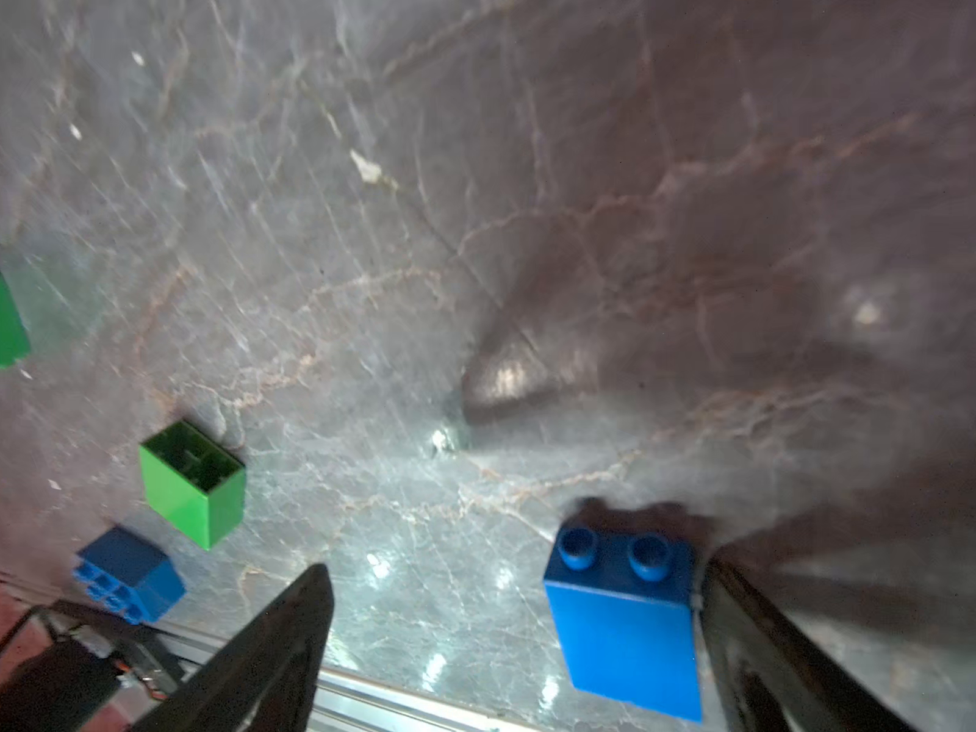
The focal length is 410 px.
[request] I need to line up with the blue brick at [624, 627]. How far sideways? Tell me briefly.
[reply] 1.1 inches right, roughly.
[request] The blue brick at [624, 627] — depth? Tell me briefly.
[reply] Looks like 3.7 inches.
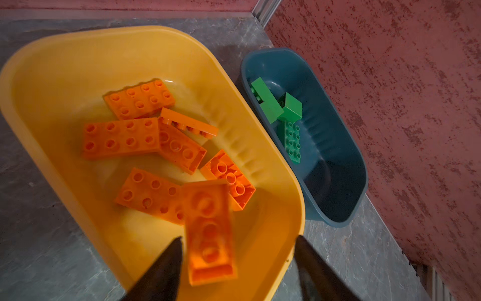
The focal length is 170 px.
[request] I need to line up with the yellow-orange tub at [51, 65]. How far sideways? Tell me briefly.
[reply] 5.3 inches left, roughly.
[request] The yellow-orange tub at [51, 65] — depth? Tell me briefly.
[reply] Looks like 4.9 inches.
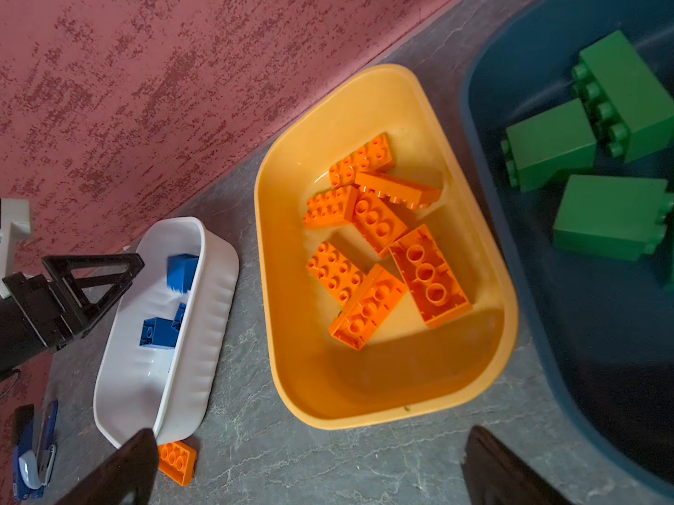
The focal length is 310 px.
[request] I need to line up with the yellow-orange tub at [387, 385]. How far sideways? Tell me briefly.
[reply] 2.5 inches right, roughly.
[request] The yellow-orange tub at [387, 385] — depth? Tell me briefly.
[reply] Looks like 9.4 inches.
